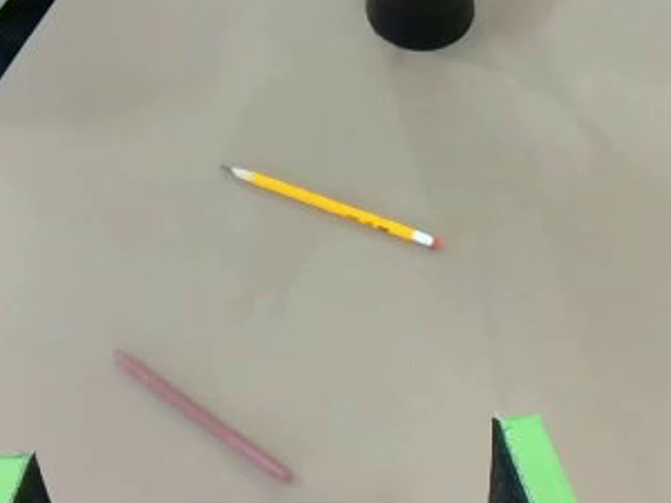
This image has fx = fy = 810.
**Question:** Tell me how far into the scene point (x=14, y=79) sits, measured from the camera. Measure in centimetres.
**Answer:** 60.1

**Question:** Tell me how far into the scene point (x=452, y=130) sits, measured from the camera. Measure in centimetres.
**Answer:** 56.3

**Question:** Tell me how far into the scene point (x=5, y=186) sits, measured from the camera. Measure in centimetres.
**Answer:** 57.0

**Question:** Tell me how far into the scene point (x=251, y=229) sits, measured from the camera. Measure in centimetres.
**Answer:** 54.8

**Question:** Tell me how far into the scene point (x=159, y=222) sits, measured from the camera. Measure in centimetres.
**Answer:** 55.3

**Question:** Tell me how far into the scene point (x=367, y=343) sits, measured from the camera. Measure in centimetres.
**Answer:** 51.8

